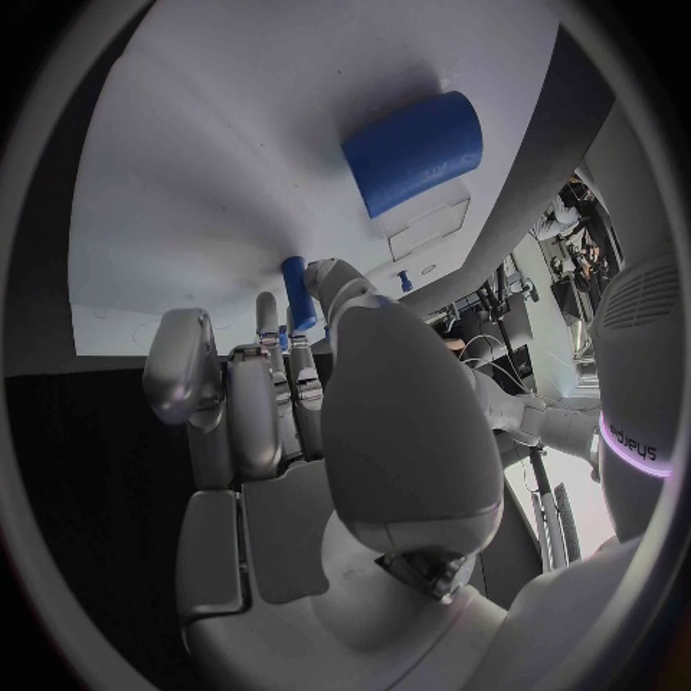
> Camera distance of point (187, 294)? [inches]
Depth: 4 in.
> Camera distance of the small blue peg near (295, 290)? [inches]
Depth: 5 in.
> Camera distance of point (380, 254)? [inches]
Depth: 7 in.
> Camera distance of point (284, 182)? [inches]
Depth: 3 in.
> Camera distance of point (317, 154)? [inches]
Depth: 3 in.
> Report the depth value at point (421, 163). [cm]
Roughly 6 cm.
